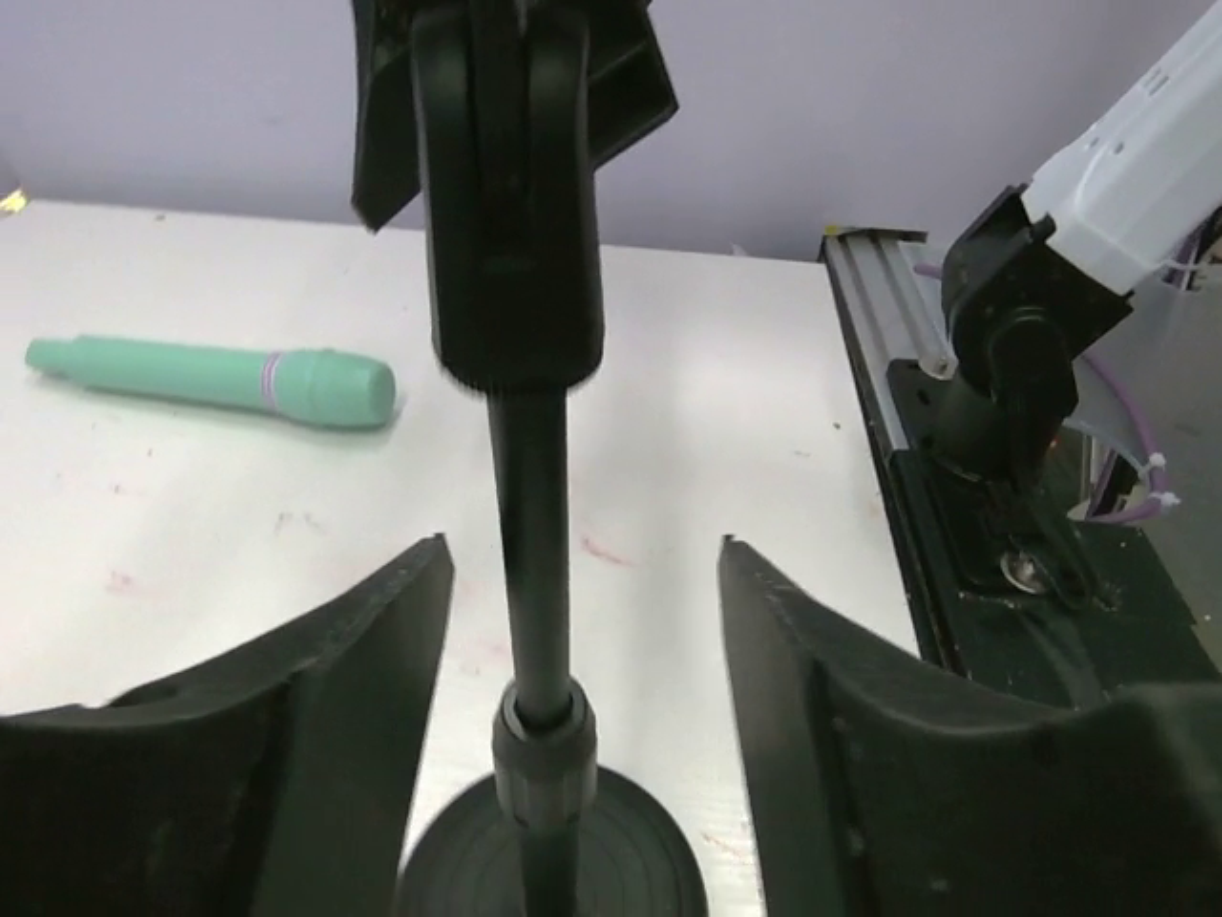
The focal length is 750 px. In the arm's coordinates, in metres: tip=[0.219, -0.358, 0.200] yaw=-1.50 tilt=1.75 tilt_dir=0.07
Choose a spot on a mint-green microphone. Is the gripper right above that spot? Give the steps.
Mint-green microphone: at (308, 386)
Spot straight below the gripper: (589, 890)
Error right in the picture ≈ -0.166 m
Error up in the picture ≈ 0.252 m
Picture right, in the arm's axes = (cos(yaw), sin(yaw)) = (cos(-1.50), sin(-1.50)) = (0.071, -0.997)
Picture up, in the arm's axes = (-sin(yaw), cos(yaw)) = (0.997, 0.071)
Move = error right · picture right + error up · picture up = -0.166 · (0.071, -0.997) + 0.252 · (0.997, 0.071) = (0.239, 0.183) m
New position = tip + move = (0.219, -0.358) + (0.239, 0.183) = (0.458, -0.175) m
Distance to move = √(0.239² + 0.183²) = 0.301 m
Lined up (within 0.02 m)? 0.301 ≥ 0.02, so no
